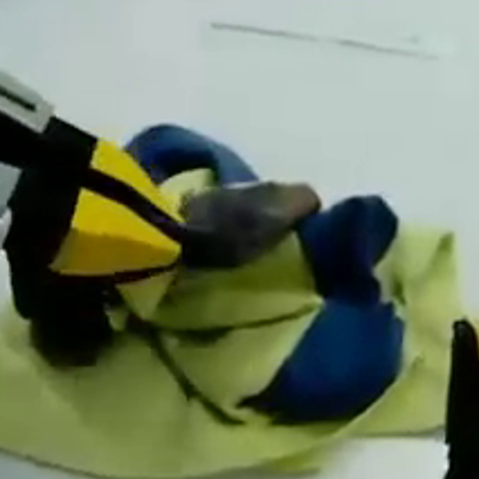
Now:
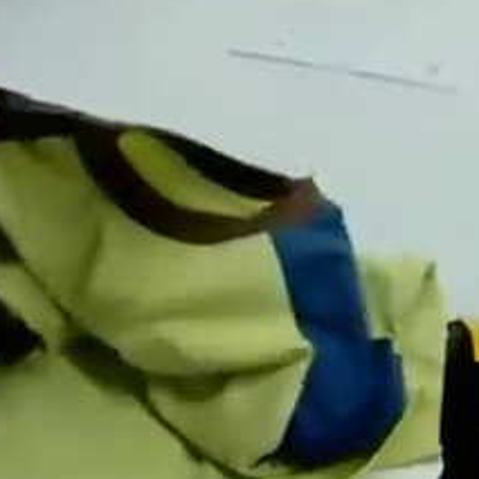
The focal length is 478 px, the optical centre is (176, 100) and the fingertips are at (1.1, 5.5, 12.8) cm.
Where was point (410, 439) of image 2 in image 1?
[408, 403]
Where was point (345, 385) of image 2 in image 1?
[345, 345]
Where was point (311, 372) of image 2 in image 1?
[308, 331]
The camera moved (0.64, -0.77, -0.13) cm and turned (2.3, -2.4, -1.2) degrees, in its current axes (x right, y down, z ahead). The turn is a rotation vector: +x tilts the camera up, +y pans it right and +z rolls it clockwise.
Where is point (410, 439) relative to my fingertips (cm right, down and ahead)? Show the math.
Same point in image 1: (408, 403)
Lens distortion: too large to triangulate
Estimated depth ≈ 14.7 cm
Right of the camera ≈ 9.9 cm
Down from the camera ≈ 14.4 cm
From the fingertips = (right, down, depth) - fingertips = (9.9, 14.4, 14.7) - (1.1, 5.5, 12.8) = (8.8, 8.9, 1.9) cm
Between the fingers? no
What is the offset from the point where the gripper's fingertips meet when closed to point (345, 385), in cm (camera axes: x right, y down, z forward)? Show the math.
Same point in image 1: (345, 345)
Lens distortion: too large to triangulate
Estimated depth ≈ 15.0 cm
Right of the camera ≈ 6.4 cm
Down from the camera ≈ 10.8 cm
From the fingertips = (right, down, depth) - fingertips = (6.4, 10.8, 15.0) - (1.1, 5.5, 12.8) = (5.3, 5.3, 2.2) cm
Between the fingers? no
